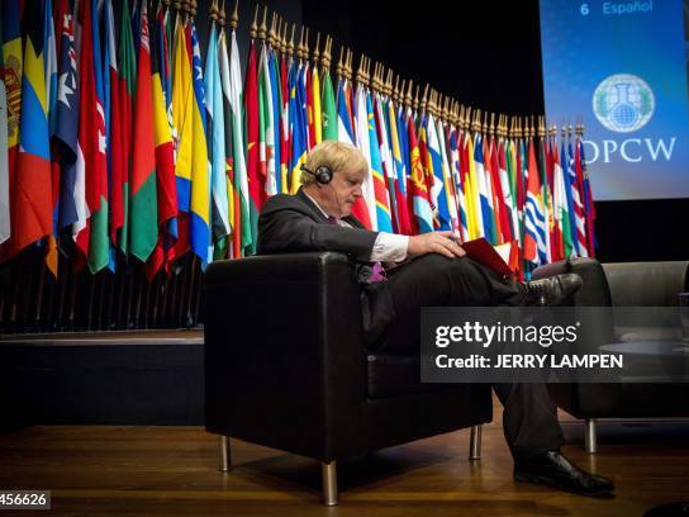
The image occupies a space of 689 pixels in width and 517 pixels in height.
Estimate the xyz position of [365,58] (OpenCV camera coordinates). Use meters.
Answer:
(0.17, -1.65, 4.92)

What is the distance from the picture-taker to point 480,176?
5031mm

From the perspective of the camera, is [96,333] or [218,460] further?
[96,333]

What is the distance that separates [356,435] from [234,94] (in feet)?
8.13

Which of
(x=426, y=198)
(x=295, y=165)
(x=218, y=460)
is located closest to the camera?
(x=218, y=460)

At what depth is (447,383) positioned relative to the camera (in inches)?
65.4

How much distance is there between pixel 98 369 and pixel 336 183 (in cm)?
139

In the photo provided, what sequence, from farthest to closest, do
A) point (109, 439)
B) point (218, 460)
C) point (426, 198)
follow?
point (426, 198), point (109, 439), point (218, 460)

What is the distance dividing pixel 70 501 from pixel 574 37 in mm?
5248

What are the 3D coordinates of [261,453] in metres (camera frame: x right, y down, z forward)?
(-0.28, 0.66, 2.01)

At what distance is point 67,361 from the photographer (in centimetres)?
251

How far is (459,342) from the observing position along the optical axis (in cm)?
158

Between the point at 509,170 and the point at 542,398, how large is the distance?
159 inches

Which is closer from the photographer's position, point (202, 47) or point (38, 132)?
point (38, 132)

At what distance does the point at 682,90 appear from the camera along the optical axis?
5036mm

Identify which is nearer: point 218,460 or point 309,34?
point 218,460

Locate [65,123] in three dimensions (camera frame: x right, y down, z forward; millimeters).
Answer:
(-1245, -601, 2674)

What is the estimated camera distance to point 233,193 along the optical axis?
3.27 metres

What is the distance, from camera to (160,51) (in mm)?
3155

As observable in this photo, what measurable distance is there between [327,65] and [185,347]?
230 cm

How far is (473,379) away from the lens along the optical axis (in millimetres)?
1655

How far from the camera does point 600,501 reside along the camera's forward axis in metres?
1.39

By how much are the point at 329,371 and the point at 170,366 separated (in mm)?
1328
